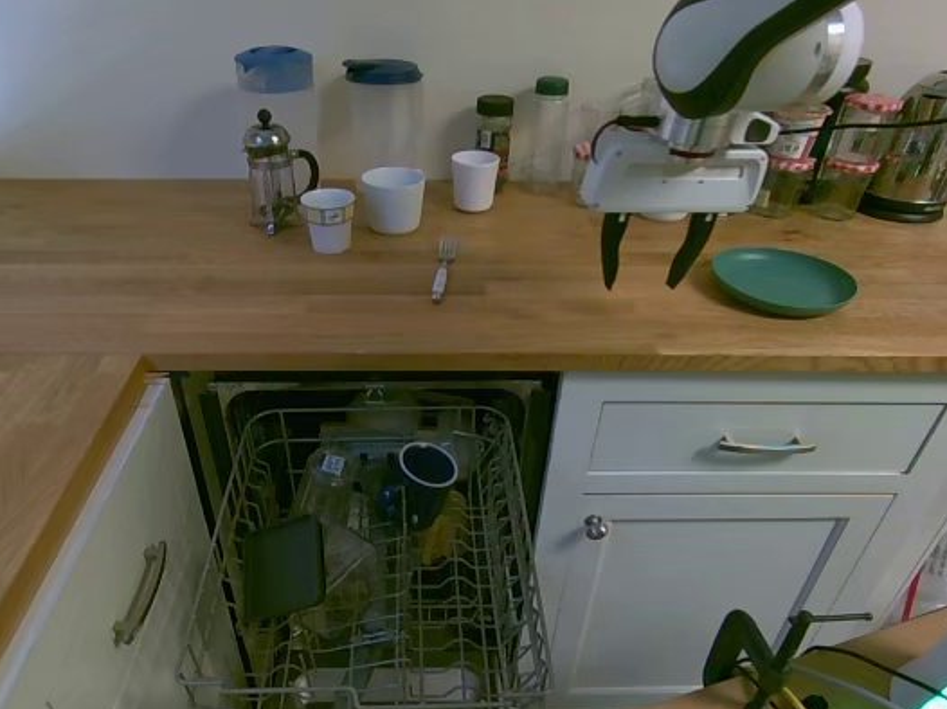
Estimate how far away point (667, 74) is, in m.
0.591
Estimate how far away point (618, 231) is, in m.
0.791
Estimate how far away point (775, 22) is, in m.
0.515
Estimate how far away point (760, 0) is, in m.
0.519
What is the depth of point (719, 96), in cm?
57.2
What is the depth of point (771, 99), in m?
0.600
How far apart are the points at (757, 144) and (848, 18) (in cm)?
16.3
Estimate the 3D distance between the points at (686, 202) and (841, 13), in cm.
22.2
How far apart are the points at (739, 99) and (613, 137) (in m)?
0.160
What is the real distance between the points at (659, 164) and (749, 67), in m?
0.193
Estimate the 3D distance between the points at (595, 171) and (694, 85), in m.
0.172
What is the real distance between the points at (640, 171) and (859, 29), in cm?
21.3
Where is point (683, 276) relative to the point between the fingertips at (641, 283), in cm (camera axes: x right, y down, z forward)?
4.6, -0.7, -0.9
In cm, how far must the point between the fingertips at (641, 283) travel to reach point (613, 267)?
5.8
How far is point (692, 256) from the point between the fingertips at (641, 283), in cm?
6.2
